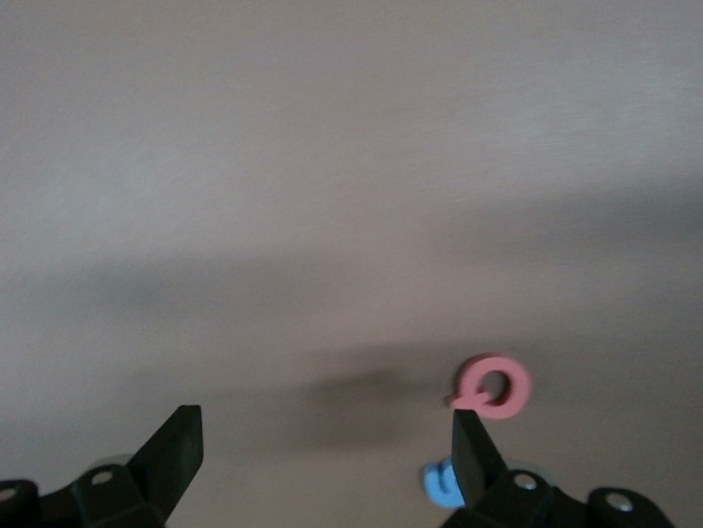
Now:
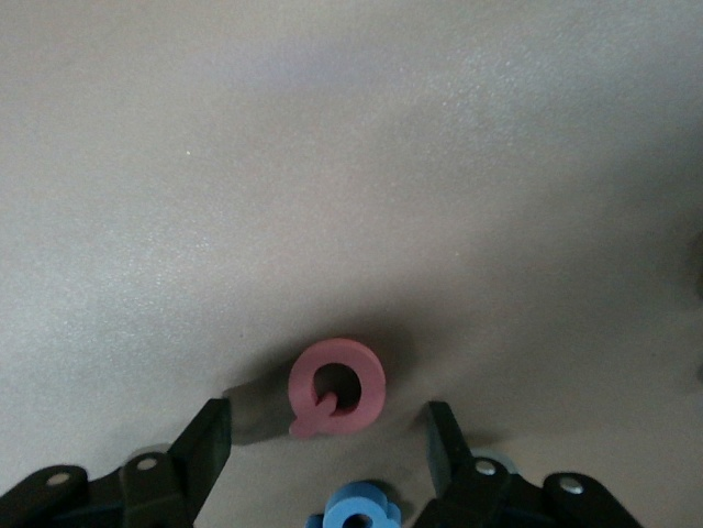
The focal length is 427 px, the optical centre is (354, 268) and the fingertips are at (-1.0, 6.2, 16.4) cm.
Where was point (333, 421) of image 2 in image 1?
[486, 407]
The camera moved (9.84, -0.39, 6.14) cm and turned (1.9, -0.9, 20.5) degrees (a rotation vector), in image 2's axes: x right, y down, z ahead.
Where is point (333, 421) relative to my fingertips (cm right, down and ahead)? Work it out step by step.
Match in image 1: (486, 407)
Lens distortion: small
Without the rotation = (486, 407) rotated by (-1.9, 0.9, -20.5) degrees = (538, 366)
Parallax in x = 538 - 333 = 205 px
Pixels from centre = 538 - 354 = 184 px
Depth = (focal length * move right - pixels from centre * move ahead) / parallax = (427 * 9.84 - 184 * 6.14) / 205 = (4201.68 - 1129.76) / 205 = 3071.92 / 205 = 15.0 cm
Right of the camera = (x - centre x) * depth / focal length = (333 - 354) * 15.0 / 427 = -0.7 cm
Down from the camera = (y - centre y) * depth / focal length = (421 - 268) * 15.0 / 427 = 5.4 cm
Offset = (right, down, depth) - fingertips = (-0.7, 5.4, 15.0) - (-1.0, 6.2, 16.4) = (0.3, -0.8, -1.4) cm
Would closing now pinch that exact spot? yes
